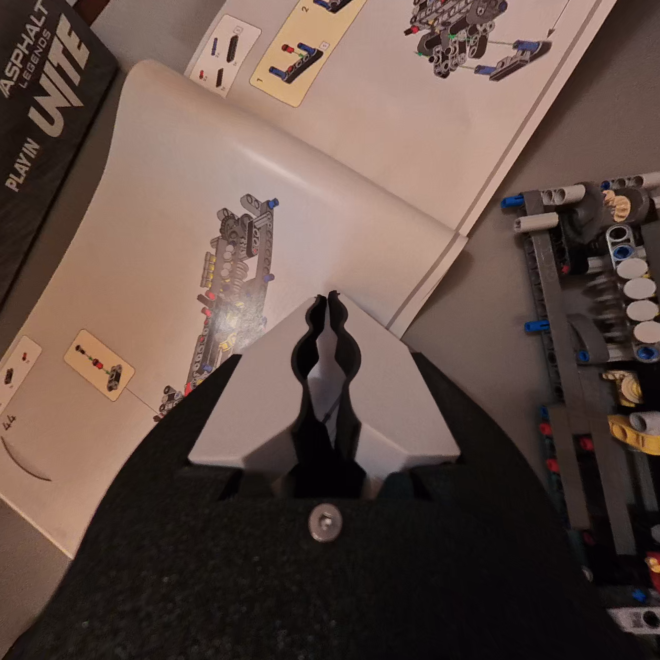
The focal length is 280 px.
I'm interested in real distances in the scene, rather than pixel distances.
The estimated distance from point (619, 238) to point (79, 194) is 11 inches.
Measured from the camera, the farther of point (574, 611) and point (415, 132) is point (415, 132).
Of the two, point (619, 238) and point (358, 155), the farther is point (358, 155).
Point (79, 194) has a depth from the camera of 7 inches.
